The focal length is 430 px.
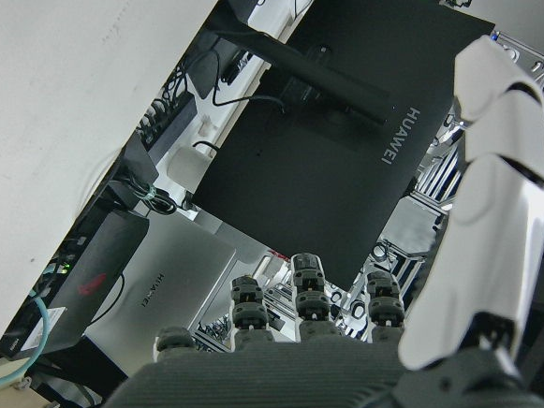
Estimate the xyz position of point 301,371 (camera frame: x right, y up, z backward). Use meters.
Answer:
(0.007, -0.037, -0.094)

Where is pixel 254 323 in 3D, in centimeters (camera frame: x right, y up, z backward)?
(-0.9, -5.9, -21.4)

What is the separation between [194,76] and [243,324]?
2.054ft

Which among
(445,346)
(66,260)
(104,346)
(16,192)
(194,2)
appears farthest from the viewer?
(104,346)

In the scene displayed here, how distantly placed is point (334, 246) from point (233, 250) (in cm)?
20.3

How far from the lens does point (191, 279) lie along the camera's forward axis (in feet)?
2.71

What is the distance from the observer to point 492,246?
0.08 m

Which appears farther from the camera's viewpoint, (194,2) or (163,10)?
(194,2)

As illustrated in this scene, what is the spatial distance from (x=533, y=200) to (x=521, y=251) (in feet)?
0.04

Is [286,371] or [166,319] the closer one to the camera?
[286,371]

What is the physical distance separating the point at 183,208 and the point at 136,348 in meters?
0.36

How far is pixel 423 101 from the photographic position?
72.3 cm

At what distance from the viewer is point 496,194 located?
0.271ft

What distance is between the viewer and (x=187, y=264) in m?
0.84

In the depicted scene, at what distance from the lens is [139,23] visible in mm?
449

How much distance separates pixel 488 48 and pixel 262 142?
65.9 centimetres

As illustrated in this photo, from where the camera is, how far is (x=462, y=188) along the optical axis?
9.0 centimetres

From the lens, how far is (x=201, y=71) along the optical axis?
30.31 inches

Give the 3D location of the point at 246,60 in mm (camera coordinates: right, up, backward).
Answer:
(-52, 296, -899)

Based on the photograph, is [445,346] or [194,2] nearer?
[445,346]

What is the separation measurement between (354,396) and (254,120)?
0.72 metres

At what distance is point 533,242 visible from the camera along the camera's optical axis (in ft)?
0.26

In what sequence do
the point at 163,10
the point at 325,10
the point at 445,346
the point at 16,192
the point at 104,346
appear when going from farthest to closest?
the point at 104,346 > the point at 325,10 > the point at 163,10 > the point at 16,192 > the point at 445,346
